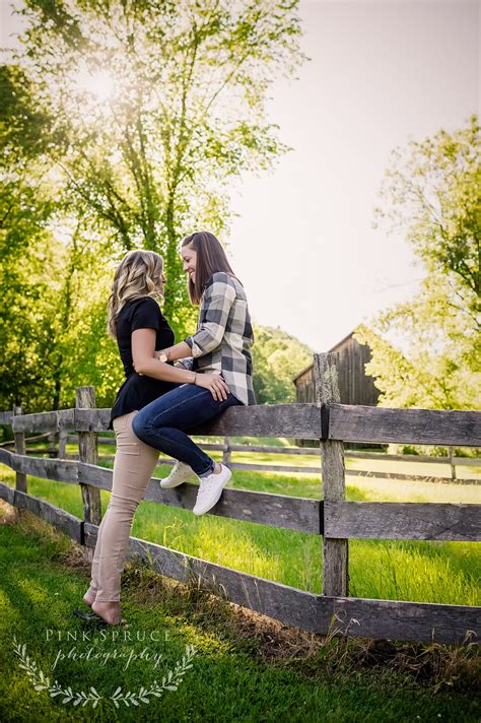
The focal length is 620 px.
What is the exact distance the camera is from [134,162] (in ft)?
53.5

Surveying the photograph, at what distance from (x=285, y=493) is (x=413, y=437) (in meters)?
8.19

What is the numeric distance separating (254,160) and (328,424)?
14.8 metres

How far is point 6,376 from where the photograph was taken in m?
28.7

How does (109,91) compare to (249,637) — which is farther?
(109,91)

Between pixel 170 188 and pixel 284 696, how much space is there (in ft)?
48.2

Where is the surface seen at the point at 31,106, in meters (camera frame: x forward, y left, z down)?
(15.46, 5.21, -6.37)

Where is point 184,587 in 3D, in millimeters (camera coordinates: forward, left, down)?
(4598, 418, 1676)

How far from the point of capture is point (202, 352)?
12.8 ft

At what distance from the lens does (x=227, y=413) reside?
13.6 ft

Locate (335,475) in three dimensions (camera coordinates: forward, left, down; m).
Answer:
(3.63, -0.56, 0.67)

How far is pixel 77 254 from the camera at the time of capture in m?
21.5

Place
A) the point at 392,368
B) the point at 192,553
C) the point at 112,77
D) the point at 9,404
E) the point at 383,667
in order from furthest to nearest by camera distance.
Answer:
the point at 9,404, the point at 392,368, the point at 112,77, the point at 192,553, the point at 383,667

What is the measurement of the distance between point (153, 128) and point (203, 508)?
14.2m

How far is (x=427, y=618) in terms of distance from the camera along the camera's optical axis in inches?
134

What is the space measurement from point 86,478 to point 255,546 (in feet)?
5.66

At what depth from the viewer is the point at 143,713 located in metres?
2.97

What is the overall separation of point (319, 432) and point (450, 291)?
20592mm

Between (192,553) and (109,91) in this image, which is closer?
(192,553)

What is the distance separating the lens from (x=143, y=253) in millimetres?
4191

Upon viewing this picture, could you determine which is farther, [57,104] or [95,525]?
[57,104]

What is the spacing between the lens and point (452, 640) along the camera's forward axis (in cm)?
337

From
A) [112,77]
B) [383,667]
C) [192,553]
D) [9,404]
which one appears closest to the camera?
[383,667]
